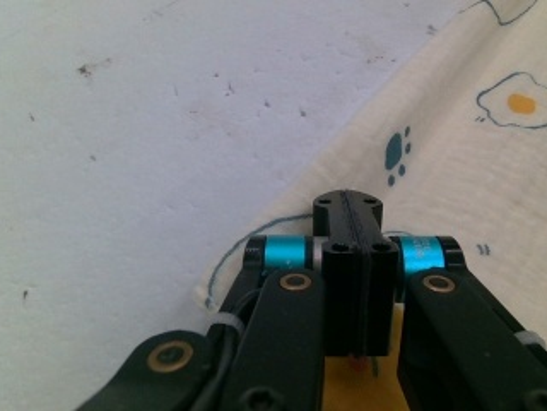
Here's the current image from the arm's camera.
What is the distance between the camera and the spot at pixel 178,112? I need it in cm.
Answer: Maybe 14.0 cm.
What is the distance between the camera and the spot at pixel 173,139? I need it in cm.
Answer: Maybe 13.4 cm.
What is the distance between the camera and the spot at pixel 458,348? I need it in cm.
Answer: Maybe 5.2 cm.
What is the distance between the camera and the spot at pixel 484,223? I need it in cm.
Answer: Maybe 11.2 cm.
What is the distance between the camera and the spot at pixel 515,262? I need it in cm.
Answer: Maybe 10.6 cm.
